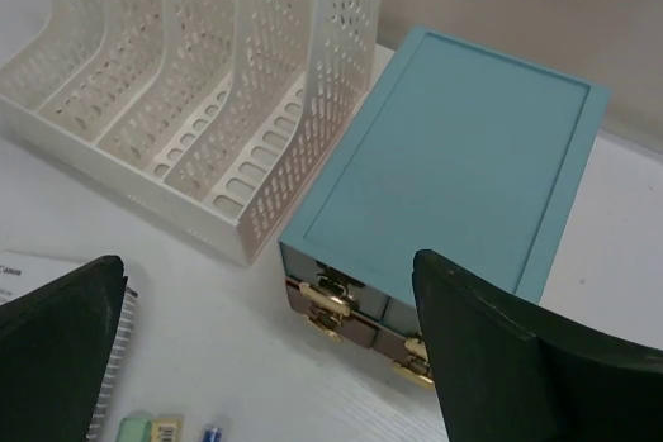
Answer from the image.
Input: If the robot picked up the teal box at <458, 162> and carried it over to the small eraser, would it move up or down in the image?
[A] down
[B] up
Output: [A]
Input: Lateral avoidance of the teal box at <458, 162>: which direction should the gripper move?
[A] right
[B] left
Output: [B]
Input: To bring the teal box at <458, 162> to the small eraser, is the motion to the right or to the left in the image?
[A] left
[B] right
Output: [A]
